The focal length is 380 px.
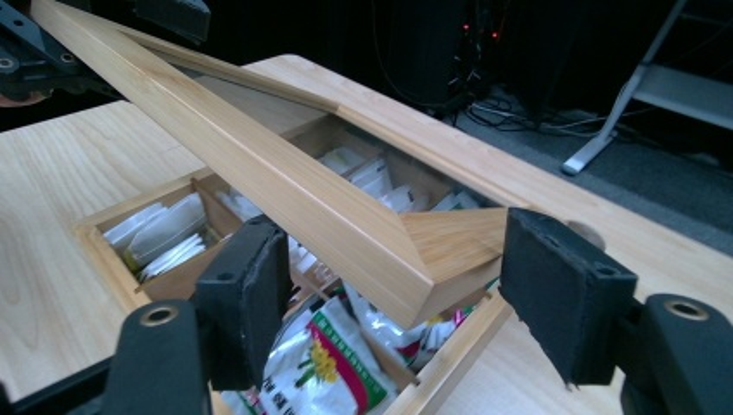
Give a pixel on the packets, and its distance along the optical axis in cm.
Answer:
[324, 363], 18.8 cm

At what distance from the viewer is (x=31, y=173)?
38.3 centimetres

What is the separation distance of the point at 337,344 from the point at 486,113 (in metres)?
1.947

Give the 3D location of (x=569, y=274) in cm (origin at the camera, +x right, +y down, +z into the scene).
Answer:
(3.9, 1.3, 7.2)

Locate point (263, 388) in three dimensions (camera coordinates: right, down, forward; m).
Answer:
(-0.049, 0.086, 0.179)

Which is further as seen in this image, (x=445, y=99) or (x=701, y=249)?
(x=445, y=99)

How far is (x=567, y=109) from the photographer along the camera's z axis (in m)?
1.977

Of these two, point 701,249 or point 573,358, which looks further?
point 701,249

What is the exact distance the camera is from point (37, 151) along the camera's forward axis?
0.412 metres

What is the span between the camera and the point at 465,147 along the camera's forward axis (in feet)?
1.561

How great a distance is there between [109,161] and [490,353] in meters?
0.423

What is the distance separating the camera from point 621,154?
1.749 meters

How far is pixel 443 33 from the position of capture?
1.474 m

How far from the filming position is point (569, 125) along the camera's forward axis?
73.01 inches

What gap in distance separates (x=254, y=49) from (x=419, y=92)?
2.294 ft

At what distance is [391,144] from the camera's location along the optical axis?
325 mm

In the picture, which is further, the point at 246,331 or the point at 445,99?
the point at 445,99

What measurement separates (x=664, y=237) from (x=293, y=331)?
38.7 cm
